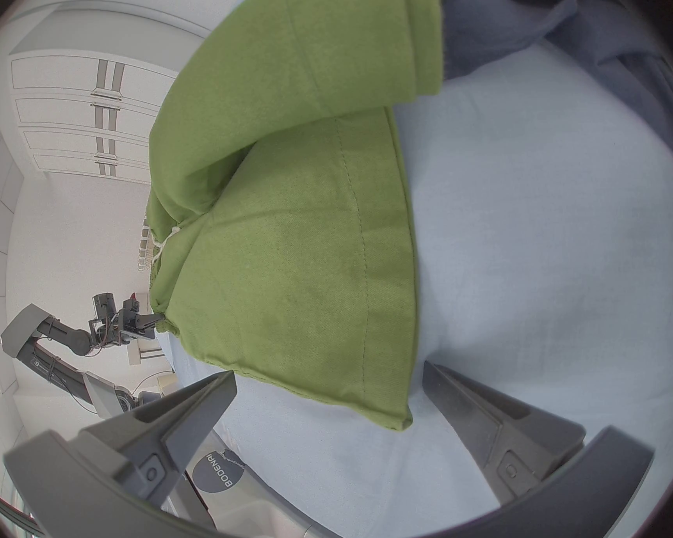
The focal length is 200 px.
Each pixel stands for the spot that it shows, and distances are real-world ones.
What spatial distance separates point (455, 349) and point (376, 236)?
0.181 feet

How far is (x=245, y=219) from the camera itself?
0.12 m

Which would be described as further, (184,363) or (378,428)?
(184,363)

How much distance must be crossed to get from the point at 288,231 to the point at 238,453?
275mm

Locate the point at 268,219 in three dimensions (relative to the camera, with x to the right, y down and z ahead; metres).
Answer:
(-0.039, -0.029, 0.113)

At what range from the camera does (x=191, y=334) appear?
0.20m

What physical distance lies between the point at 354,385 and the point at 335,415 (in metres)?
0.03

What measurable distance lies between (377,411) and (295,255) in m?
0.09

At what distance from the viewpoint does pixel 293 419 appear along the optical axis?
0.391 ft

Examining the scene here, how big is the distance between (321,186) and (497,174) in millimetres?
76

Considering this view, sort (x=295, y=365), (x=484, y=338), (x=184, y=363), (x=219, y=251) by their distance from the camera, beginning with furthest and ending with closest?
1. (x=184, y=363)
2. (x=219, y=251)
3. (x=295, y=365)
4. (x=484, y=338)

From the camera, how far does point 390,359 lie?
0.262 feet

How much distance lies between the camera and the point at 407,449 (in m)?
0.07

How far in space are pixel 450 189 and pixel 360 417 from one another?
0.370 feet

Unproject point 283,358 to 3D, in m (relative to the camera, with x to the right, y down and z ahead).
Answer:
(-0.032, 0.055, 0.115)

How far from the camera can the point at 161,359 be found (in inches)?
96.67

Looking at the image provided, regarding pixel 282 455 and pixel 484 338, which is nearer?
pixel 484 338

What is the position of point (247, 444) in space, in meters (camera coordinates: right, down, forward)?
(-0.093, 0.189, 0.161)

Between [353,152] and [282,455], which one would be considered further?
[282,455]

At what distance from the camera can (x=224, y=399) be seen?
0.240ft

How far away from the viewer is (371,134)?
84mm

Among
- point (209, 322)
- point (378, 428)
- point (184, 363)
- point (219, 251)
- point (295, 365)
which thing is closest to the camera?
point (378, 428)

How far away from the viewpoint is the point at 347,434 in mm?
92
